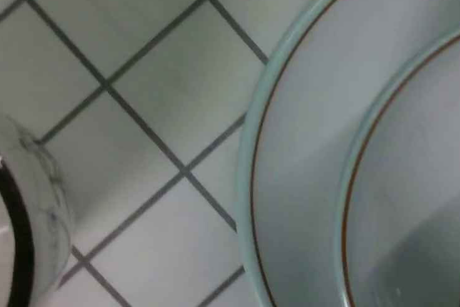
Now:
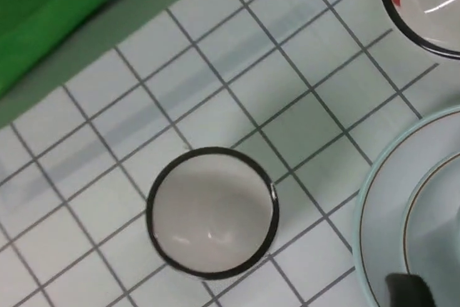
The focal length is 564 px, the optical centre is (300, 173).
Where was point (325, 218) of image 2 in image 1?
[184, 174]
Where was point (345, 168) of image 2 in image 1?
[215, 70]
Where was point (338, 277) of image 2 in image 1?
[221, 283]
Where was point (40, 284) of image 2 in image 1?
out of view
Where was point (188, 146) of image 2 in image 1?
out of view
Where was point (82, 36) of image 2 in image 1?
out of view
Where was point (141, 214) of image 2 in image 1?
out of view
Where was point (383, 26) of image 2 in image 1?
out of view
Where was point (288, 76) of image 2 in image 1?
out of view
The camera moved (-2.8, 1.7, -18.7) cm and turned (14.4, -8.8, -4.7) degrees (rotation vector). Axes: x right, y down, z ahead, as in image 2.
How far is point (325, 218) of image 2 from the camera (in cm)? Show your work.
Same point in image 1: (184, 174)
Lens distortion: small
Without the rotation = (184, 174) rotated by (-14.4, 8.8, 4.7) degrees = (265, 311)
Disparity in y = 311 - 218 = 93 px
Pixels from centre = 311 - 173 = 138 px
Depth = (focal length · move down - pixels from centre · move ahead) / disparity = (564 · 1.7 - 138 · (-18.7)) / 93 = (958.8 - (-2580.6)) / 93 = 3539.4 / 93 = 38.1 cm
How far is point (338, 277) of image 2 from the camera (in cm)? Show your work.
Same point in image 1: (221, 283)
Lens distortion: small
Without the rotation = (221, 283) rotated by (-14.4, 8.8, 4.7) degrees = (290, 435)
Disparity in y = 435 - 277 = 158 px
Pixels from centre = 435 - 173 = 262 px
Depth = (focal length · move down - pixels from centre · move ahead) / disparity = (564 · 1.7 - 262 · (-18.7)) / 158 = (958.8 - (-4899.4)) / 158 = 5858.2 / 158 = 37.1 cm
